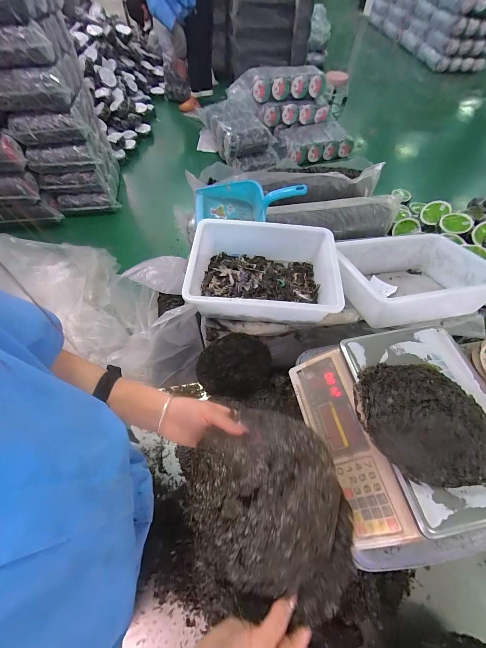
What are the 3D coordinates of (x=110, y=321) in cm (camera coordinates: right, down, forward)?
(-69.8, -1.1, 140.4)

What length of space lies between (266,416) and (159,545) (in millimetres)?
422

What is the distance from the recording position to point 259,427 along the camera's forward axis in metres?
0.391

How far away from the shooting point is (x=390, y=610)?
0.549 m

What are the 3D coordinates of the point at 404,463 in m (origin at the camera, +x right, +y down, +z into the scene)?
(0.240, 0.207, 0.397)

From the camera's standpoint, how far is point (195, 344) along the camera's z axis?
987mm

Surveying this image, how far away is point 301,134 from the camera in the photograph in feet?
7.536

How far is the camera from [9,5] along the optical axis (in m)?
1.407

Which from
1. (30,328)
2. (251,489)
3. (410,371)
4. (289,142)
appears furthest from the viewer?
(289,142)

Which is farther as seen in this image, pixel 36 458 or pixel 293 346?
pixel 293 346

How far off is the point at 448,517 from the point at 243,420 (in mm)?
324

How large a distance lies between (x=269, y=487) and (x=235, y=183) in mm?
802

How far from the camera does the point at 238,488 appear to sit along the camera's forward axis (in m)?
0.359

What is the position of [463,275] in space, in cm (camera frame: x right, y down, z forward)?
(58.5, -12.9, 70.8)

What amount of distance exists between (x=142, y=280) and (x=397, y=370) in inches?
34.15

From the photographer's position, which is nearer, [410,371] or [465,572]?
[410,371]

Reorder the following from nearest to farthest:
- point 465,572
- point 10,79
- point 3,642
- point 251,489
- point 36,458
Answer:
point 3,642, point 36,458, point 251,489, point 465,572, point 10,79

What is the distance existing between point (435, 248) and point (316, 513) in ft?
2.618

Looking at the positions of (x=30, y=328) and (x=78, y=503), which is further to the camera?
(x=30, y=328)

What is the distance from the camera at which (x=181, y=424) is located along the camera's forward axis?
39.2 centimetres

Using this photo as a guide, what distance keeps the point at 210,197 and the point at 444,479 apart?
0.897 metres

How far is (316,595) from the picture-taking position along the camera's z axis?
1.005ft

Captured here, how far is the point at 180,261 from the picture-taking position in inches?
39.60
